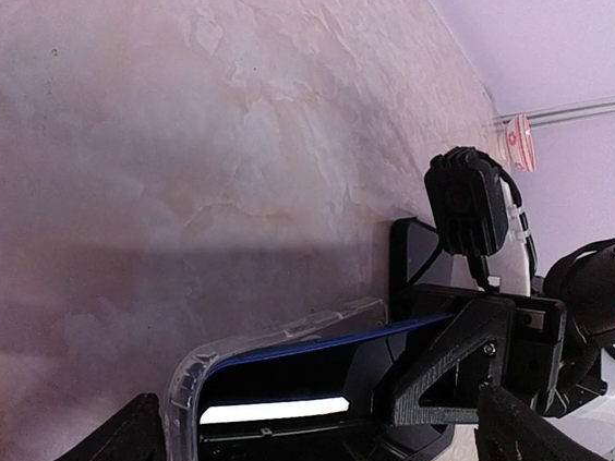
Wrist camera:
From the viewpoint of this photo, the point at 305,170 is 196 mm away.
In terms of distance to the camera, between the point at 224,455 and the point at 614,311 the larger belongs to the point at 614,311.
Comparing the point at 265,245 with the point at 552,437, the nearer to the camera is the point at 552,437.
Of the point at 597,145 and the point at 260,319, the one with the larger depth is the point at 597,145.
